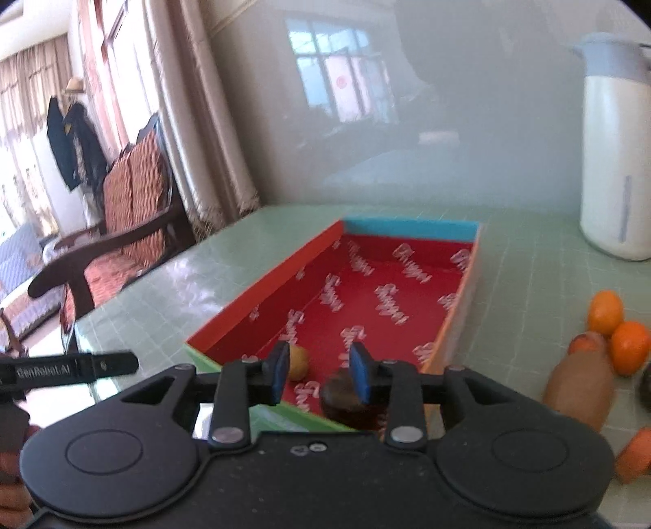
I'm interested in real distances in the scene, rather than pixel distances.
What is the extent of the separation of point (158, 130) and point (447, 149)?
0.805 meters

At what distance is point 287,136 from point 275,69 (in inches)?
6.37

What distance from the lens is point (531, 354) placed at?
0.181 meters

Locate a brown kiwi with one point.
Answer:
[580, 391]

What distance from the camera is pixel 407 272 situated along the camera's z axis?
0.315 metres

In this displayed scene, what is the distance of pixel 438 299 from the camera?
0.876ft

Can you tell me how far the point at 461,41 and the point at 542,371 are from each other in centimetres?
43.9

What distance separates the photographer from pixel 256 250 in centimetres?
48.0

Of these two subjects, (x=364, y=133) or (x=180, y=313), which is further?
(x=364, y=133)

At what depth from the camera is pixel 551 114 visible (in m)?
0.281

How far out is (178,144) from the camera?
0.646 metres

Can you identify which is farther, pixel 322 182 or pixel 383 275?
pixel 322 182

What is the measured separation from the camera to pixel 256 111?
0.640 m

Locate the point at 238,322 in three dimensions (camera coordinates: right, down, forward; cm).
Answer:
(-6.7, 3.7, 24.4)

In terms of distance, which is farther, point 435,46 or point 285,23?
point 285,23

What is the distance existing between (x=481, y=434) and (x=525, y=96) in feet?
1.486

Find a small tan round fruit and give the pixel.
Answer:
(298,363)

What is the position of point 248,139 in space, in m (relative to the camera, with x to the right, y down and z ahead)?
(-0.179, -0.350, 0.702)

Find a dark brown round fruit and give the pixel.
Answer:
(340, 397)

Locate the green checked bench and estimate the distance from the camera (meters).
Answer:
(529, 285), 0.244 meters

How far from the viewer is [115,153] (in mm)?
1488

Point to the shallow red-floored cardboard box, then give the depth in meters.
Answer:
[387, 285], 0.306 meters
